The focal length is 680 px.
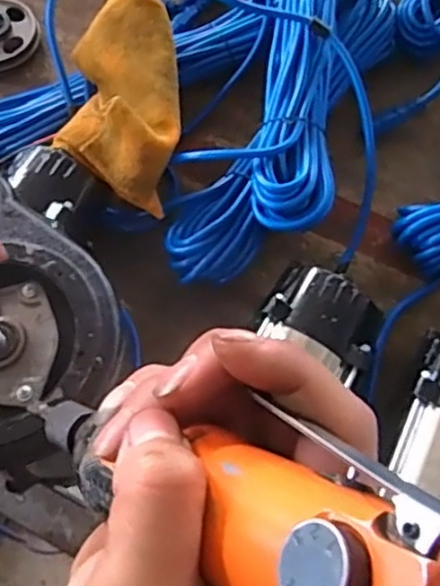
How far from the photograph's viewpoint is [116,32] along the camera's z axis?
606 mm

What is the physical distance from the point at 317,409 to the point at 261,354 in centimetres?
2.1

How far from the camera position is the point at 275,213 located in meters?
0.572

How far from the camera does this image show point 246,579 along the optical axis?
167 millimetres

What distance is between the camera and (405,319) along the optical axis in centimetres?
61.0

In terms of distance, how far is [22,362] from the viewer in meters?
0.358

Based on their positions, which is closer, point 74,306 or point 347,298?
point 74,306

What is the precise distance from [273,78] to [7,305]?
355mm

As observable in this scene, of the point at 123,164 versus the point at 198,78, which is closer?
the point at 123,164

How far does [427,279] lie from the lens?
0.628 m

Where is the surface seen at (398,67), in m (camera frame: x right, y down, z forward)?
(0.184, -0.234, 0.692)

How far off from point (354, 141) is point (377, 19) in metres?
0.136

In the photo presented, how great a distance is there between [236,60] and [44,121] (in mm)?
205

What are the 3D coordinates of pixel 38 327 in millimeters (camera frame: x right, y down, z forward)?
(-99, 18, 370)

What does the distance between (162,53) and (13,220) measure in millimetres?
291

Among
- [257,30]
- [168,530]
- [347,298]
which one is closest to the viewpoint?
[168,530]

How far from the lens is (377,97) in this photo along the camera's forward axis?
0.693 m

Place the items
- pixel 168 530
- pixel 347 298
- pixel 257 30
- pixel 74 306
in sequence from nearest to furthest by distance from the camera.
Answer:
pixel 168 530, pixel 74 306, pixel 347 298, pixel 257 30

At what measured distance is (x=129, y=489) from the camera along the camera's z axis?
0.563ft

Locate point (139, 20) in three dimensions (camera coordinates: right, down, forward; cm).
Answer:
(-7.5, -25.3, 60.5)

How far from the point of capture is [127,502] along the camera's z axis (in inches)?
6.73
